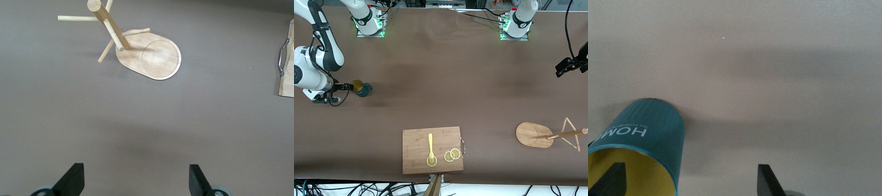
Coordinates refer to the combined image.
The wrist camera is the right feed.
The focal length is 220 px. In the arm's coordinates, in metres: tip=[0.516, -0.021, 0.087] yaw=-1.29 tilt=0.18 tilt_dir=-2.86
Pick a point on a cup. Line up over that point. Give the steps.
Cup: at (640, 135)
Going straight down, the gripper lands at: (698, 114)
Gap right in the picture ≈ -0.043 m
Gap up in the picture ≈ 0.017 m, ignoring height (the point only appears below the landing spot because of the viewpoint)
Picture right, in the arm's axes = (cos(yaw), sin(yaw)) = (cos(-1.29), sin(-1.29)) = (0.277, -0.961)
Picture up, in the arm's axes = (-sin(yaw), cos(yaw)) = (0.961, 0.277)
Move = gap right * picture right + gap up * picture up = -0.043 * (0.277, -0.961) + 0.017 * (0.961, 0.277) = (0.004, 0.046) m
Target = tip + move = (0.516, -0.021) + (0.004, 0.046) = (0.520, 0.025) m
Length of the move = sqrt(0.004^2 + 0.046^2) = 0.046 m
Lined up already (within 0.02 m)? 0.046 >= 0.02, so no
